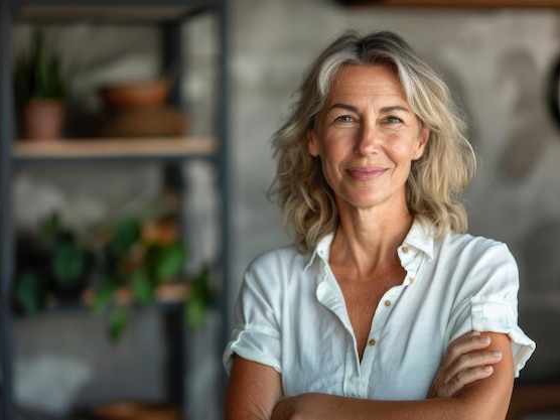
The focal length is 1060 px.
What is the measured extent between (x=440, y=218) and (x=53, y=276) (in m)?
2.23

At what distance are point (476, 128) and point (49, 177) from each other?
1805mm

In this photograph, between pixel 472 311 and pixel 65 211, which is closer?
pixel 472 311

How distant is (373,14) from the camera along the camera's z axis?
14.6 feet

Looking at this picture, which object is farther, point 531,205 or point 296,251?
point 531,205

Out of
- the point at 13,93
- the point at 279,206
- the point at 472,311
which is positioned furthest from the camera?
the point at 13,93

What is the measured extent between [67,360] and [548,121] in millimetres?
2290

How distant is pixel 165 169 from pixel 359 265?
2.47 m

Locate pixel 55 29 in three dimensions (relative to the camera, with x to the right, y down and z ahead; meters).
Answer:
(-0.89, -0.72, 4.21)

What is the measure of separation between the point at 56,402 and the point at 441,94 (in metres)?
2.82

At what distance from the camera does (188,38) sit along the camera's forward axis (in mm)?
4316

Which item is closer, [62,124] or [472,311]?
[472,311]

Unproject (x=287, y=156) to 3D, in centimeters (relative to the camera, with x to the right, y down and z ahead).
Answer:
(1, -11, 210)

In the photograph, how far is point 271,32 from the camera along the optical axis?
436 cm

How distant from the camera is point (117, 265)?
3904mm

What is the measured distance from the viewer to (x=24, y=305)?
372 cm

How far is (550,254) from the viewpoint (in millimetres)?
4672

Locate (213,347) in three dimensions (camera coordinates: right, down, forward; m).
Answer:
(-0.28, 0.58, 4.45)

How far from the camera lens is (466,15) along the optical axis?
4.55 metres

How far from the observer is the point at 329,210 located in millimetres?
2096

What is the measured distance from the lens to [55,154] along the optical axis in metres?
3.78

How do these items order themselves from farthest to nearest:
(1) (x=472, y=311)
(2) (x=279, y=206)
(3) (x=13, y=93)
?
(3) (x=13, y=93) > (2) (x=279, y=206) > (1) (x=472, y=311)

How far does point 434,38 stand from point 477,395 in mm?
2931
